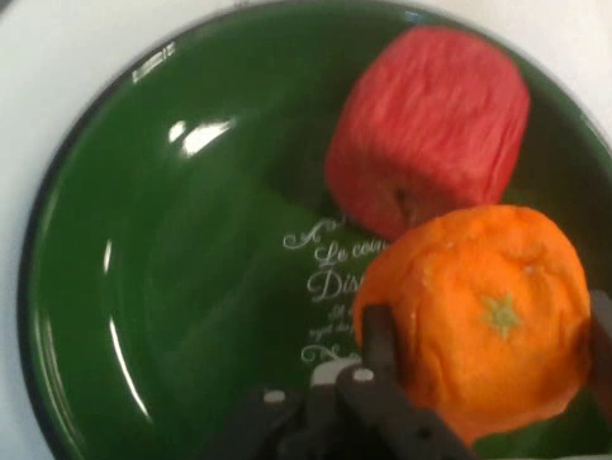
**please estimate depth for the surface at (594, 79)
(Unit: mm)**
339

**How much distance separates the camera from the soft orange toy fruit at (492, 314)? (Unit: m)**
0.164

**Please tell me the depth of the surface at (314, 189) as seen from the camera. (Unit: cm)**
30.9

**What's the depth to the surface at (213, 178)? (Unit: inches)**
12.1

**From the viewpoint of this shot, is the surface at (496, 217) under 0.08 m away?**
No

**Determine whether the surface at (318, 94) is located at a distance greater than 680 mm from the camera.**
No

